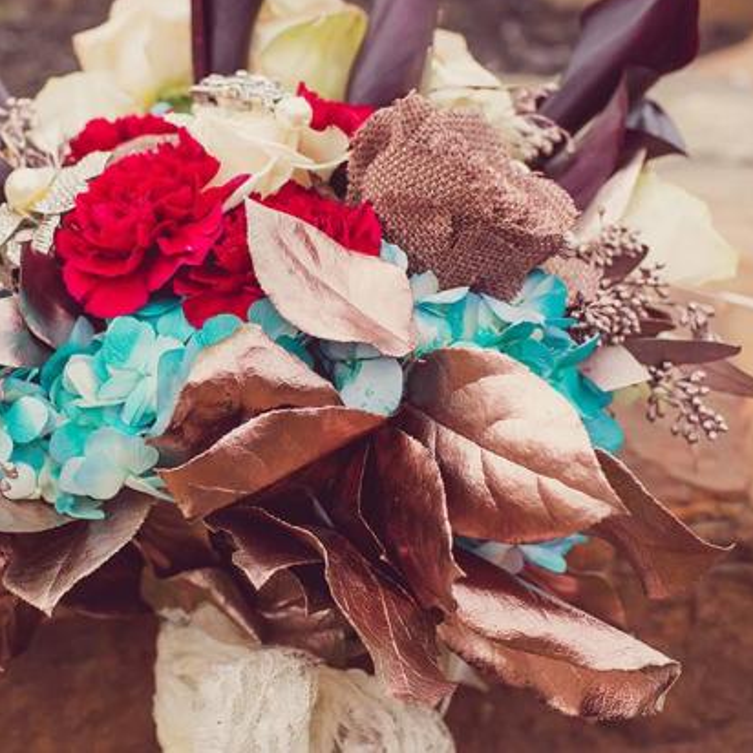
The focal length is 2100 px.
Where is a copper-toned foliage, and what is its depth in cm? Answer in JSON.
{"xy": [552, 647], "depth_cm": 72.9}
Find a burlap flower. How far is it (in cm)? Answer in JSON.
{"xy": [457, 196], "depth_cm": 77.0}
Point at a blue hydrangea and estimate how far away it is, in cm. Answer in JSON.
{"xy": [66, 412], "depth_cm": 75.6}
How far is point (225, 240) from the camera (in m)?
0.767
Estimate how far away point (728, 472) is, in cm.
94.8
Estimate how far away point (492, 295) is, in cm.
79.0
